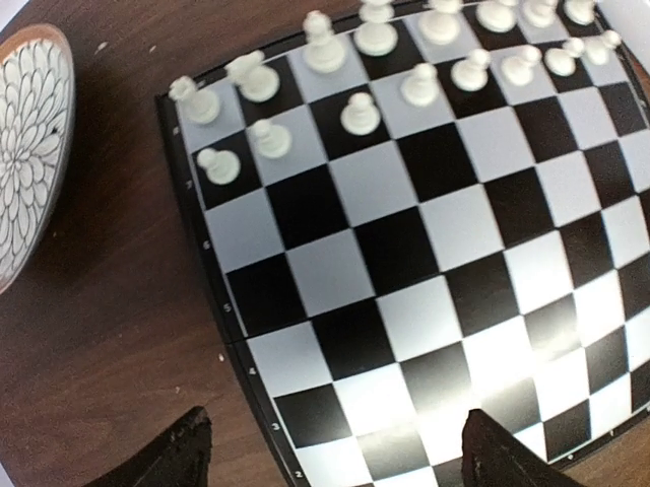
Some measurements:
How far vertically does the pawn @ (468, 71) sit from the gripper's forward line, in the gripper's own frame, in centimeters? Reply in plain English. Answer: Nudge it 10.9 cm up.
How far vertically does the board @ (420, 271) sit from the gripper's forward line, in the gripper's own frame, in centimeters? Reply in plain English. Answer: Nudge it 1.9 cm up.
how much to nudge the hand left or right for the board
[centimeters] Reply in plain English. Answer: Looks like 3.6 cm right.
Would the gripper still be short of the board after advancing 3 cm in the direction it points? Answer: yes
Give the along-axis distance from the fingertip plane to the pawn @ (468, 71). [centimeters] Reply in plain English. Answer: 10.0 cm in the pointing direction.
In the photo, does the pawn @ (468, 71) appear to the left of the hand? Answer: no
